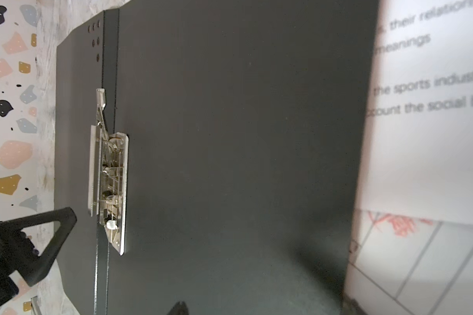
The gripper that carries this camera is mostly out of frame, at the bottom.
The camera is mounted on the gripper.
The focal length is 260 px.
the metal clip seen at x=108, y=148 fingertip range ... 0.207 m
